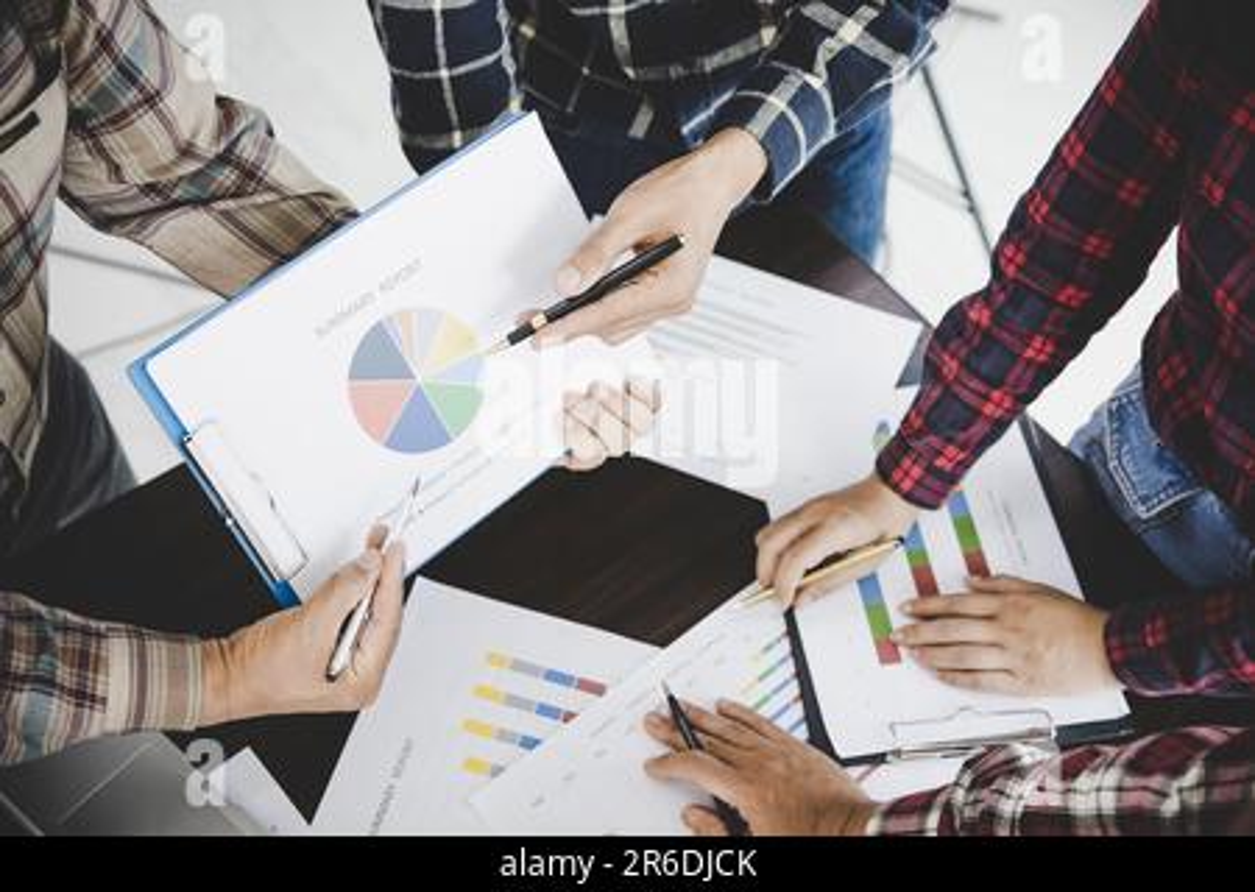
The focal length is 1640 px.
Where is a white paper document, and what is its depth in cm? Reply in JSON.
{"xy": [394, 363], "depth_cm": 99.1}
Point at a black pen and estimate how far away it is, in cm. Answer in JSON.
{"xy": [592, 291], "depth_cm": 104.4}
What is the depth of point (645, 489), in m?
1.118
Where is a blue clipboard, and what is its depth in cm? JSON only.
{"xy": [210, 316], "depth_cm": 91.3}
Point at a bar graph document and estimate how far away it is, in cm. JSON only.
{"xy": [464, 709], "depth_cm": 103.6}
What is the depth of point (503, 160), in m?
0.985
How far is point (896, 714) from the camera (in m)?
1.030
